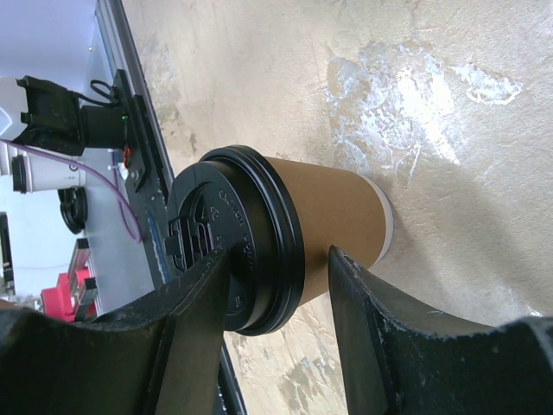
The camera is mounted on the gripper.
1. Tell me how far into the scene the takeout coffee located at (333, 216) sits, measured from the camera. Give it in cm. Return JSON.
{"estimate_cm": 15.4}
2. Tell me how far into the scene the point at (443, 151) sits, measured from the camera. Give it in cm. Return JSON.
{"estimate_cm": 17.2}
3. Tell me how far into the scene the point at (167, 86) sits, measured from the camera. Give it in cm. Return JSON.
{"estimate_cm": 43.0}
4. Tell me how far into the scene the point at (422, 390) sits, measured from the camera. Give it in cm. Return JSON.
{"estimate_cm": 5.7}
5. Tell me how far into the scene the point at (315, 228) sits, measured from the camera. Give it in cm. Return JSON.
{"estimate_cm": 14.4}
6. Tell me how far into the scene the point at (370, 99) sits, measured from the camera. Give it in cm. Return JSON.
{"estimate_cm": 20.2}
